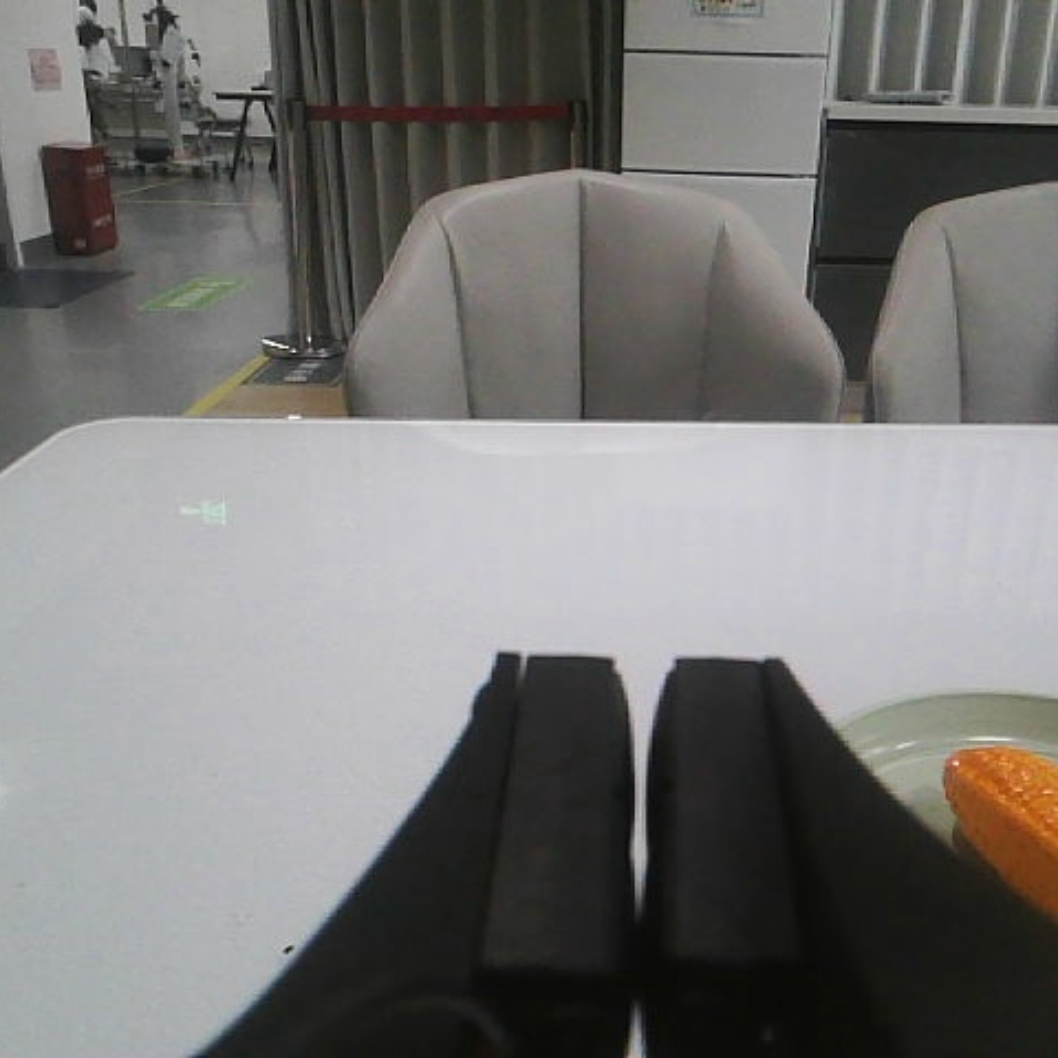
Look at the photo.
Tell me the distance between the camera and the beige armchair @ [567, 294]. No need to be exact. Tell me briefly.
1157 mm or so.
